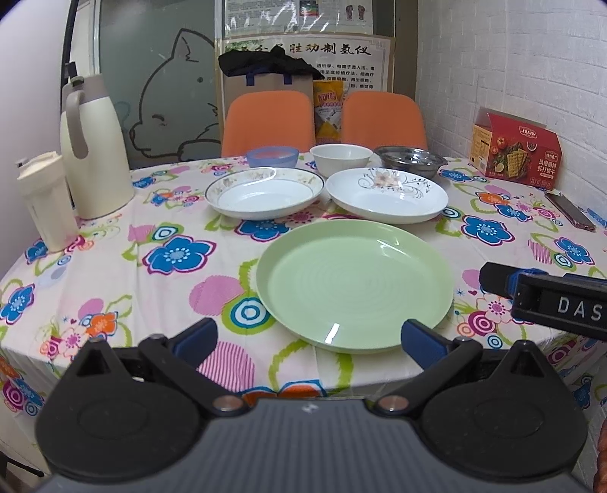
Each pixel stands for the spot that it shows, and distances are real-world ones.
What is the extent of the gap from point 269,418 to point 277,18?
1.61m

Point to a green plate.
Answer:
(354, 283)

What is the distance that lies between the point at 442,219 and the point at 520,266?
0.432 feet

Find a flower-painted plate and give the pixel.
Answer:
[386, 193]

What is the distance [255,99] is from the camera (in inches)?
37.45

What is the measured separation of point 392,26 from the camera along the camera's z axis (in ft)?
3.62

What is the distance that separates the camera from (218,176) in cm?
52.2

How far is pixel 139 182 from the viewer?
532 millimetres

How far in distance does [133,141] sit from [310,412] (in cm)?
188.3

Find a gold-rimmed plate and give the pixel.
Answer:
[265, 191]

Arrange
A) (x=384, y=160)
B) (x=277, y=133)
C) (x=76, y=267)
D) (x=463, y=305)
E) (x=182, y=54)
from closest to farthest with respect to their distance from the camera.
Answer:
(x=463, y=305) < (x=76, y=267) < (x=384, y=160) < (x=277, y=133) < (x=182, y=54)

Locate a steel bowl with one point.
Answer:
(410, 158)

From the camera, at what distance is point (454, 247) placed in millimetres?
312

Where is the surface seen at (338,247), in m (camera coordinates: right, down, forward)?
(0.027, -0.005, 0.309)

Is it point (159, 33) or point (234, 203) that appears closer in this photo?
point (234, 203)

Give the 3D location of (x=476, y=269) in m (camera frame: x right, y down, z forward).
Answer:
(0.180, 0.019, 0.275)

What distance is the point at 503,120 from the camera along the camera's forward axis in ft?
1.62

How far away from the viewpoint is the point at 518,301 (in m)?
0.11

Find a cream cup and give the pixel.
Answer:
(45, 200)

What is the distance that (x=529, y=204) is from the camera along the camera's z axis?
1.424ft

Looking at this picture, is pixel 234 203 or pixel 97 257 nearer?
pixel 97 257

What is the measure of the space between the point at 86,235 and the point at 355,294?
412mm

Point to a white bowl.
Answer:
(340, 154)
